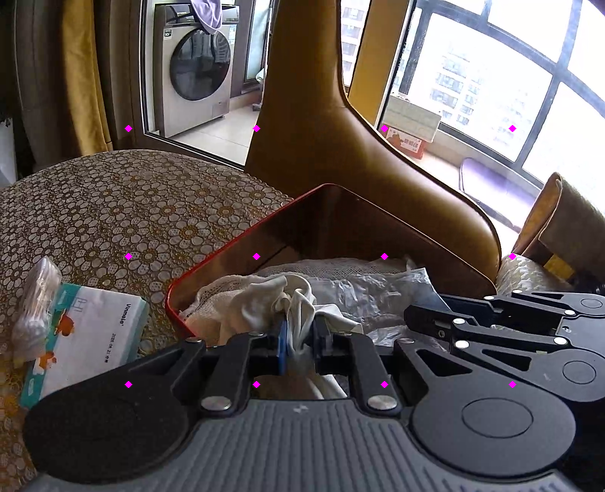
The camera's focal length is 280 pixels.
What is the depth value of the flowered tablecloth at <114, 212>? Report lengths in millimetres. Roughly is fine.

268 millimeters.

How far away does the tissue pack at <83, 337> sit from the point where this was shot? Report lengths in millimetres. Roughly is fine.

148 millimeters.

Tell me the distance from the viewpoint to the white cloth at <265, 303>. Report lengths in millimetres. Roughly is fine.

138 millimeters.

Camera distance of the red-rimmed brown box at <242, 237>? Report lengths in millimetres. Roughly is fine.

184 millimeters.

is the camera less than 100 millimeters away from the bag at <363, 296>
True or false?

False.

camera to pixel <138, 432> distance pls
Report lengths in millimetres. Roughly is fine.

46 millimeters.

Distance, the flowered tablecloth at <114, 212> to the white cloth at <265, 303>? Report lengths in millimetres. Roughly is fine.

243 millimeters.

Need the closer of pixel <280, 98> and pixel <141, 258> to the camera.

Pixel <141, 258>.

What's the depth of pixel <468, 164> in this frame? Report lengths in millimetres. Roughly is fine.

1824 millimeters.

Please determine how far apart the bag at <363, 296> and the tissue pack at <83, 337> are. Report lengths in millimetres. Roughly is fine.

198 millimeters.

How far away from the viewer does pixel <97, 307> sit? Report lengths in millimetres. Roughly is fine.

167 millimeters.

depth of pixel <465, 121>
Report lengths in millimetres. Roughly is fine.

1760 millimeters.

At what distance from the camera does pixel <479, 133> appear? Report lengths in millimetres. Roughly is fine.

1754 millimeters.

